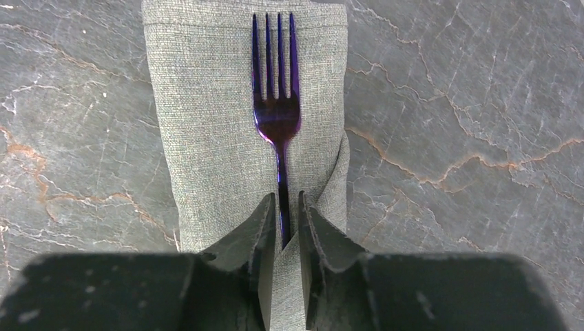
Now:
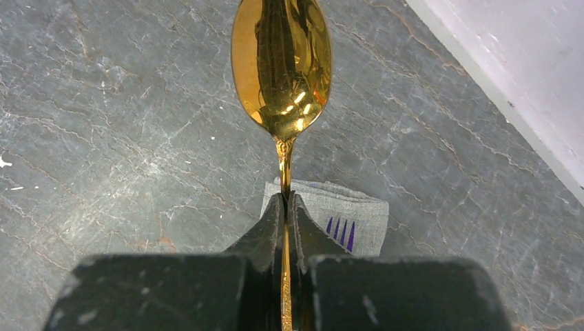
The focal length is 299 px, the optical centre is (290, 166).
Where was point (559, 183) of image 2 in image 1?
out of view
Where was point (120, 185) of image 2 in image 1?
out of view
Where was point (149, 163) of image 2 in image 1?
out of view
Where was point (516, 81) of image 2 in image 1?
out of view
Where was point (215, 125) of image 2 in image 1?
out of view
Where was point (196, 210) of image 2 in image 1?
[58, 91]
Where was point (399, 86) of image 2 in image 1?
out of view
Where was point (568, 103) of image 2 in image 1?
out of view
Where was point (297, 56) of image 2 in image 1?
out of view
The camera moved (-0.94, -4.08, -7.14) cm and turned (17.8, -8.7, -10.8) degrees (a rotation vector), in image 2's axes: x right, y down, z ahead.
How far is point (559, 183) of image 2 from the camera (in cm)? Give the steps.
Same point in image 1: out of view, so can't triangulate
Depth by eye ≈ 27.1 cm
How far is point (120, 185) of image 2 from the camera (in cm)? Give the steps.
Same point in image 1: out of view, so can't triangulate
Depth by eye ≈ 22.8 cm
